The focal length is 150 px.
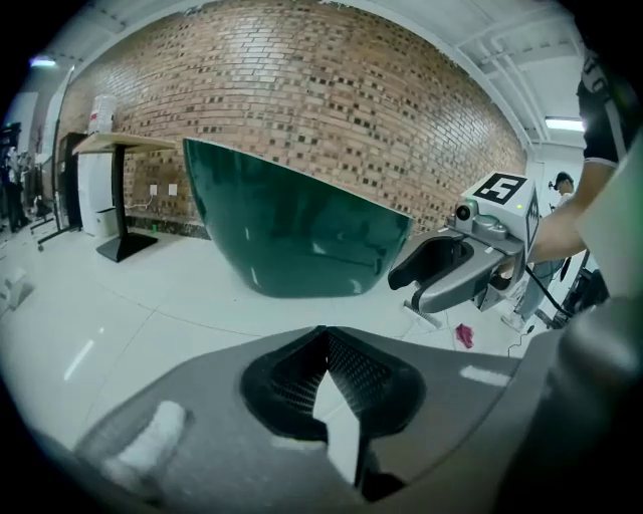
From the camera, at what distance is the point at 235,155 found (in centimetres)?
34.7

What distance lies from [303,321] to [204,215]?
59.4 centimetres

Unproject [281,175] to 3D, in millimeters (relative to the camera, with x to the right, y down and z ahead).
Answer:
(-119, -236, 407)

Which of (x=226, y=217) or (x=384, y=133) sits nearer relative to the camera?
(x=226, y=217)

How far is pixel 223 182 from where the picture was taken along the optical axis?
386mm

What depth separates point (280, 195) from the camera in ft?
1.433

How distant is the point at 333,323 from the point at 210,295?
0.584m

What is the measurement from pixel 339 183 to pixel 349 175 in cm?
9.8

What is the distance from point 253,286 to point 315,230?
0.420 m

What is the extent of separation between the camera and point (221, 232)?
0.506 m

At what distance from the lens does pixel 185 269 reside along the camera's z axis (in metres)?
0.691

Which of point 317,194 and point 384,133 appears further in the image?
point 384,133

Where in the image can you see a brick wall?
[332,91]

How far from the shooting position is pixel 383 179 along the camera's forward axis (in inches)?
42.25

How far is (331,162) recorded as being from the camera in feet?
3.220

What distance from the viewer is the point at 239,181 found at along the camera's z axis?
38.9 centimetres

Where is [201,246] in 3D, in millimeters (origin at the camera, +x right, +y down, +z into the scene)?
(-907, -63, 955)

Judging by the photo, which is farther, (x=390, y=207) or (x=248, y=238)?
(x=390, y=207)
